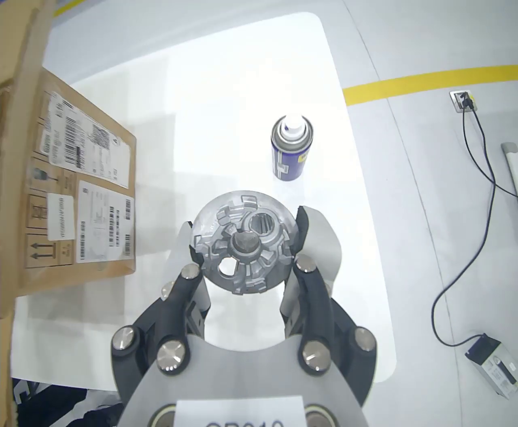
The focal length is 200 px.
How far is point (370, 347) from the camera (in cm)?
6.2
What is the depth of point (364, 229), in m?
0.266
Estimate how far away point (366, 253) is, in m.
0.262
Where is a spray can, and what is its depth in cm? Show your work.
Pixel: (289, 153)
Edges: (272, 147), (310, 147)
Size in pixels = 310 - 272 = 38 px
Real size ≈ 4.1 cm
Depth = focal length × real size / size in pixels = 200 × 4.1 / 38 = 21.6 cm
